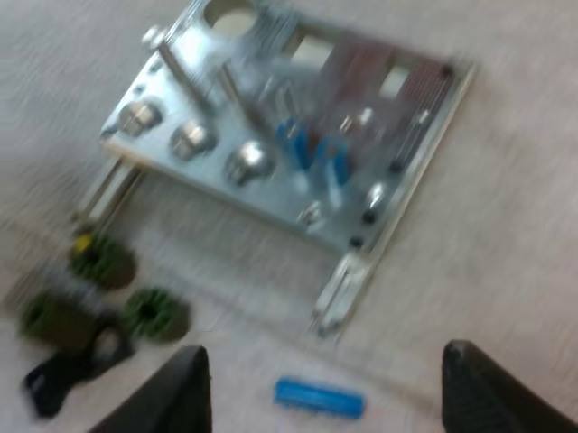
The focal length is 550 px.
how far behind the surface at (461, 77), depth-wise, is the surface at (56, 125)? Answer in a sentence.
It's 4.0 inches deeper.
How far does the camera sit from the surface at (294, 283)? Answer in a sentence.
That's 17.6 inches.
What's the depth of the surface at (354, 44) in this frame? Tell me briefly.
17.8 inches or so.
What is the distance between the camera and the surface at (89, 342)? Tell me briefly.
Maybe 17.2 inches.
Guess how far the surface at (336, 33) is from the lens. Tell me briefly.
Around 18.1 inches.
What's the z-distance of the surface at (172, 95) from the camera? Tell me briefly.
18.0 inches from the camera.
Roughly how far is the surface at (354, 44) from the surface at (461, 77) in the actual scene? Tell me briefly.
Just about 3.5 inches.
